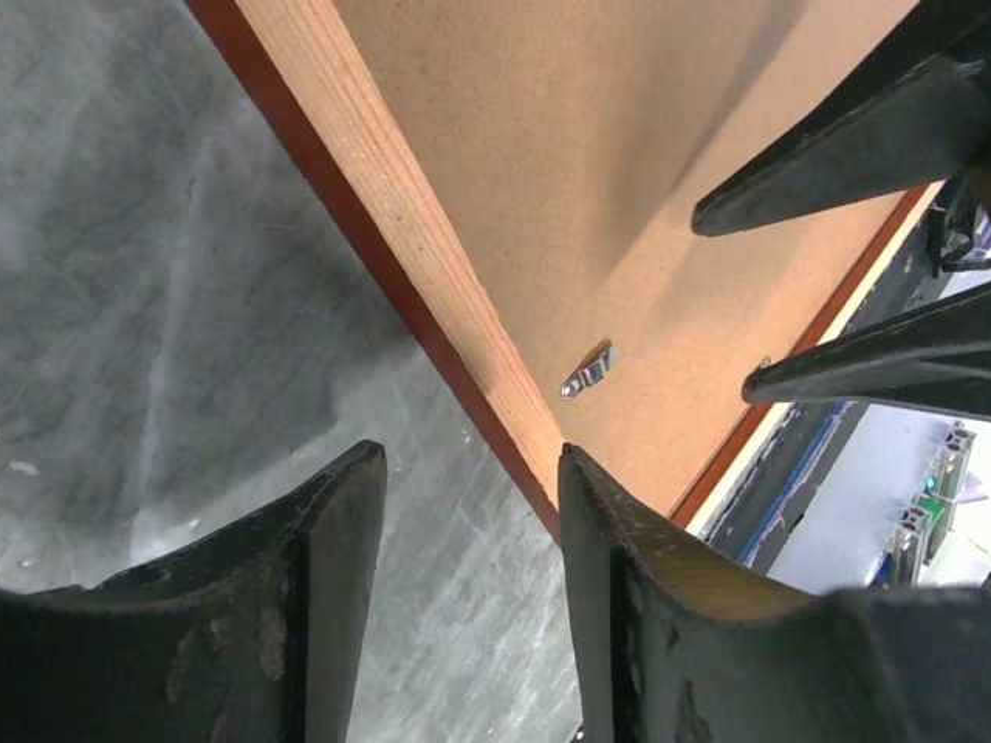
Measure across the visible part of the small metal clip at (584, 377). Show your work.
Actual span ≈ 2.3 cm
Edge pixels: (564, 398), (615, 347)
Apparent span = sqrt((615 - 564)^2 + (398 - 347)^2) = 72 px
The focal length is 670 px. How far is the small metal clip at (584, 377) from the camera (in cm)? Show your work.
Depth = focal length * actual span / apparent span = 670 * 2.3 / 72 = 21.4 cm
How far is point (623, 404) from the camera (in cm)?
22.9
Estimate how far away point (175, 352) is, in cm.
12.6
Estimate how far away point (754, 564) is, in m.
0.415
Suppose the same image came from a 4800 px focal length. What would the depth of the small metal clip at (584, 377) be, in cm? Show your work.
Depth = focal length * actual span / apparent span = 4800 * 2.3 / 72 = 153.3 cm
